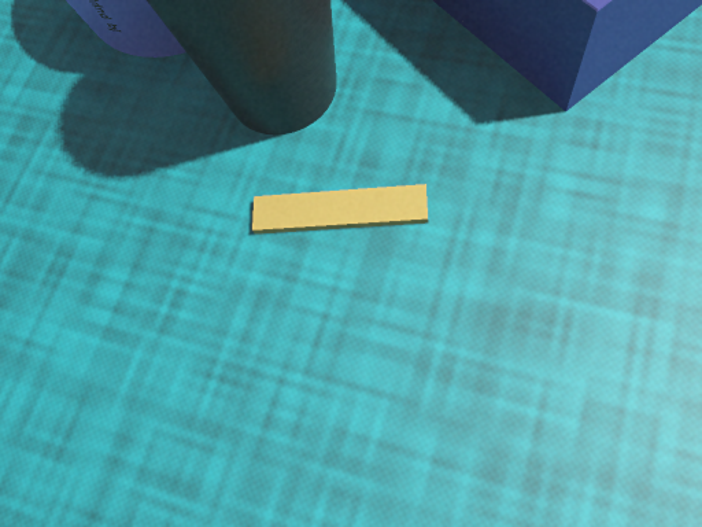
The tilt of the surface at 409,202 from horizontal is 0°.
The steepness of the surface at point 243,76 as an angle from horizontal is 84°.
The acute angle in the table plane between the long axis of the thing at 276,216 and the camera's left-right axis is 0°.
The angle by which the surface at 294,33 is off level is 84°.
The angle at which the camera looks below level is 67°.
